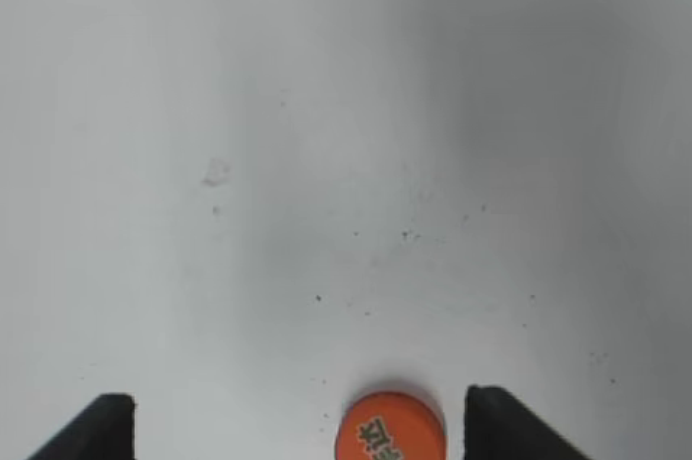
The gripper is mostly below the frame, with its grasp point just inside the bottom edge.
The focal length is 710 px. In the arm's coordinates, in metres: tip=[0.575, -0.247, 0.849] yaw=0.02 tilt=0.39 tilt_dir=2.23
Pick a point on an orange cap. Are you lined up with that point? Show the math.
Orange cap: pixel (393, 439)
Where the gripper would land: (354, 364)
Offset right in the image ≈ 0.012 m
Offset up in the image ≈ -0.015 m
Image right, in the arm's axes = (cos(yaw), sin(yaw)) = (cos(0.02), sin(0.02)) = (1.000, 0.020)
Image up, in the arm's axes = (-sin(yaw), cos(yaw)) = (-0.020, 1.000)
Move = offset right × image right + offset up × image up = 0.012 × (1.000, 0.020) + (-0.015) × (-0.020, 1.000) = (0.012, -0.015) m
Target = tip + move = (0.575, -0.247) + (0.012, -0.015) = (0.587, -0.262) m
Distance to move = √(0.012² + (-0.015)²) = 0.019 m
Lined up (within 0.02 m)? 0.019 < 0.02, so yes
